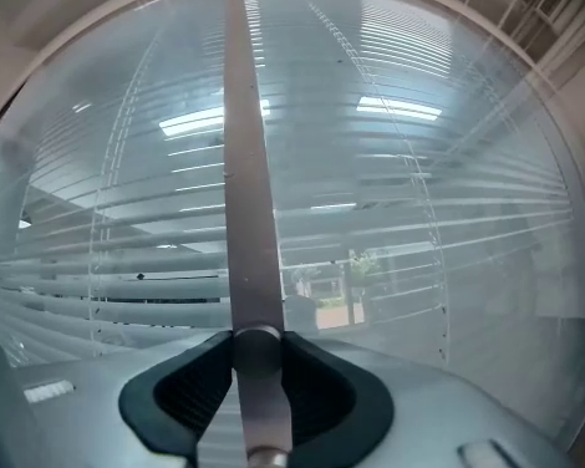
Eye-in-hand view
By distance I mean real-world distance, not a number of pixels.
Q1. Find the distance between the point at [240, 166] and the point at [262, 293].
A1. 80 mm.

Q2. Is the thin metal wand near [245, 179] nearer than 60 mm to the camera or not? (Y/N)
A2. N.

Q3. Judging by depth only, is the point at [238, 345] nearer to the viewer than the point at [230, 97]? (Y/N)
A3. Y.

Q4. Tell me how far into the scene the point at [199, 361] sits, measured from the camera.
A4. 61 mm.

Q5. need distance the thin metal wand near [245, 179] to the point at [213, 377]
A5. 113 mm.

Q6. Determine whether the point at [262, 293] is located at a distance greater than 200 mm from the camera. (Y/N)
A6. N.

Q7. Need depth of the point at [213, 377] from the camera.
A7. 71 mm.

Q8. Farther one, the point at [174, 393] or the point at [240, 166]?
A8. The point at [240, 166].

